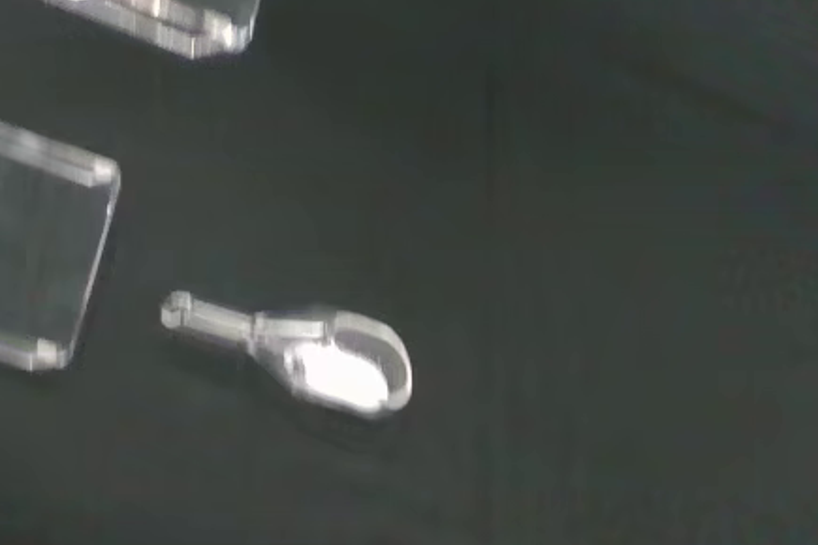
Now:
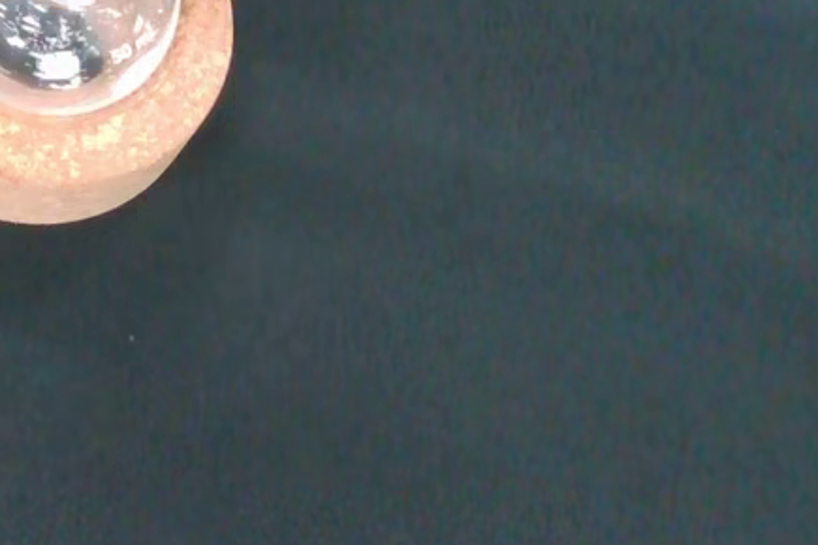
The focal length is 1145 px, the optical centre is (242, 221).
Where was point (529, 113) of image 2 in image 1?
out of view
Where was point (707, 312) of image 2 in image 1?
out of view
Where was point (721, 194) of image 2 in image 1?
out of view
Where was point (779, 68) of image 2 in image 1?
out of view
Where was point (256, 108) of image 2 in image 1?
out of view
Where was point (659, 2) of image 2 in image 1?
out of view
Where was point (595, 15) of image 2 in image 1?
out of view
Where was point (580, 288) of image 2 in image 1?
out of view
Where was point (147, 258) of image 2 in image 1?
out of view
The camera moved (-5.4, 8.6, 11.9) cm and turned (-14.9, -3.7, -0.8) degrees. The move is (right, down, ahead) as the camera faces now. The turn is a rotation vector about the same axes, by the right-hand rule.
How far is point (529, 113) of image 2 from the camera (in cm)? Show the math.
Same point in image 1: out of view, so can't triangulate
Depth by eye ≈ 30.1 cm
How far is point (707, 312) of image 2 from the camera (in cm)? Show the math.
Same point in image 1: out of view, so can't triangulate
Depth by eye ≈ 30.2 cm
